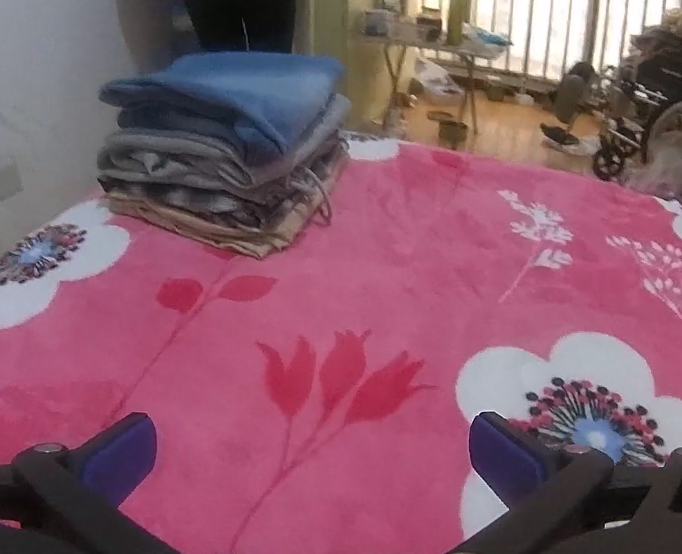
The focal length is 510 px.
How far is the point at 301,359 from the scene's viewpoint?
0.403m

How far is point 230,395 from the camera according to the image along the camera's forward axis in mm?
367

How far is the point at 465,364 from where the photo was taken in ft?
1.320

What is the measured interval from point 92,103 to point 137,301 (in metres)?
1.187

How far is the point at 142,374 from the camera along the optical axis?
0.377m

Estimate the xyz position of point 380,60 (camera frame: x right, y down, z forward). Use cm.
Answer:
(19.3, -101.0, 226.1)

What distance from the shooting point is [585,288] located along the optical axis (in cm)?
49.3

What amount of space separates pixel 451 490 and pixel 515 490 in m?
0.219

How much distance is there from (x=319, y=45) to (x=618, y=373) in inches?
65.83

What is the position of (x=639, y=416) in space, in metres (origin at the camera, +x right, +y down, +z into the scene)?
(0.240, 0.108, 0.353)

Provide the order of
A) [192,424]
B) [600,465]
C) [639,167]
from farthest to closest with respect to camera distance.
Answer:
[639,167]
[192,424]
[600,465]

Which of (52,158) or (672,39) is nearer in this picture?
(52,158)

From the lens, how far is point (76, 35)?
1.216 metres

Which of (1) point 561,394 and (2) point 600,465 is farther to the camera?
(1) point 561,394

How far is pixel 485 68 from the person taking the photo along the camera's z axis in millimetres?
3026

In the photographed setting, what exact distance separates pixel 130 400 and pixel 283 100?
33.2 cm

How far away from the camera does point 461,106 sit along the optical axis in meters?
2.671

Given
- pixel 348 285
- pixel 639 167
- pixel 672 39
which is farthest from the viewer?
pixel 639 167

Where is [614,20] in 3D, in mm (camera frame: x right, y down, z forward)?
(1686, -1574, 2555)

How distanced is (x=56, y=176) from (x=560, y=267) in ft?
4.403

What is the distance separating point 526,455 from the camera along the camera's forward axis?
10.1 cm

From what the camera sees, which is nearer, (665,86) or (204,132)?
(204,132)

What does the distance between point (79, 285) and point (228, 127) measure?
21.8cm
